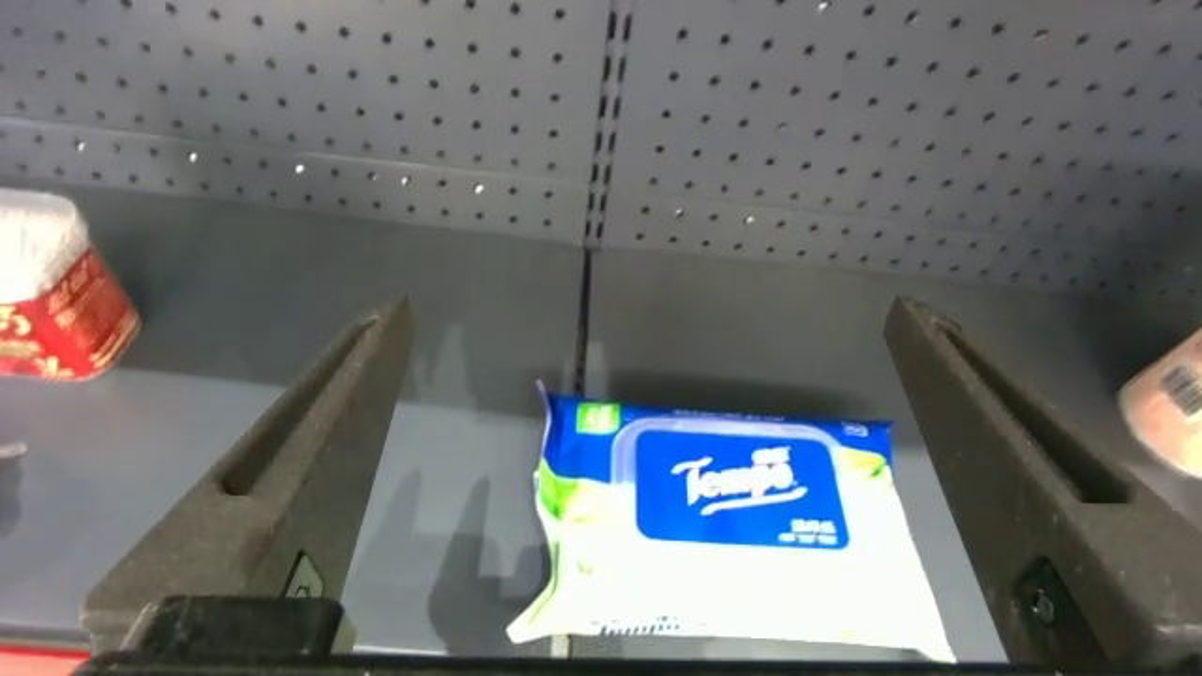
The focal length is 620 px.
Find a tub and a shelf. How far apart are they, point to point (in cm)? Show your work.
Tub: pixel (59, 282), depth ≈ 30.2 cm
Shelf: pixel (228, 282), depth ≈ 40.2 cm
Gap in the image plane ≈ 2.5 cm
Depth gap = 40.2 - 30.2 = 10.0 cm
Total distance = √(gap in the image plane² + depth gap²) = √(2.5² + 10.0²) = 10.3 cm
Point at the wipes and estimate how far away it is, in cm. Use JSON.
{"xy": [722, 507], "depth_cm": 28.0}
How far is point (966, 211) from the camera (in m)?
0.439
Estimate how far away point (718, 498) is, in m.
0.283
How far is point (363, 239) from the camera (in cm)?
44.5
